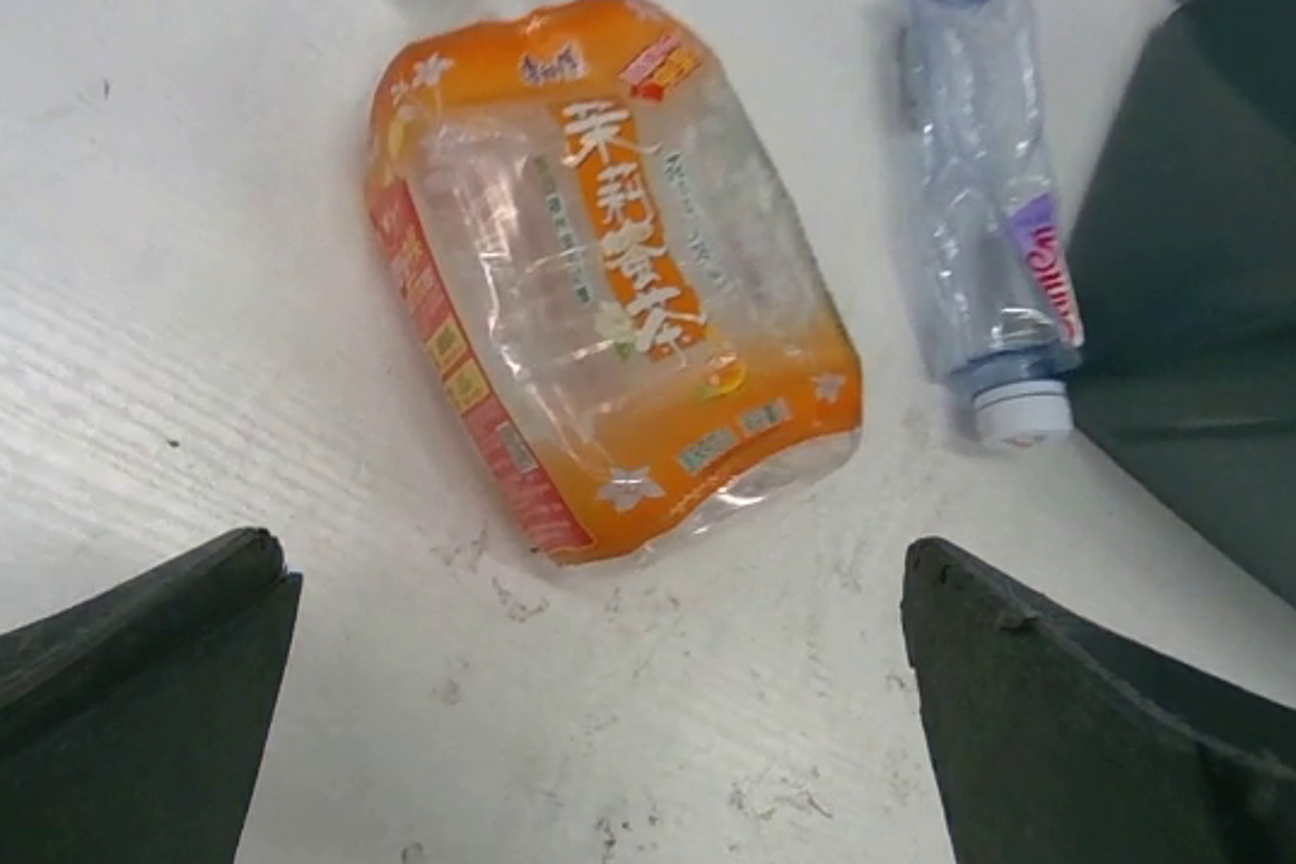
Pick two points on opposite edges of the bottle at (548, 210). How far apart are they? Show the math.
Physical span ≈ 10.8 cm
Edges: (395, 280), (747, 121)
Span in the image = √((747 - 395)² + (280 - 121)²) = 386 px
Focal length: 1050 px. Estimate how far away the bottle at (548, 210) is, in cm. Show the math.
Depth = focal length × physical span / span in the image = 1050 × 10.8 / 386 = 29.4 cm
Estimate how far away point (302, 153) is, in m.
0.30
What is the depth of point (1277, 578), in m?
0.45
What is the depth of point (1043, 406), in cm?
36.6
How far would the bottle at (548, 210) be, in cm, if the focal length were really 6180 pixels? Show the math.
Depth = focal length × physical span / span in the image = 6180 × 10.8 / 386 = 172.9 cm
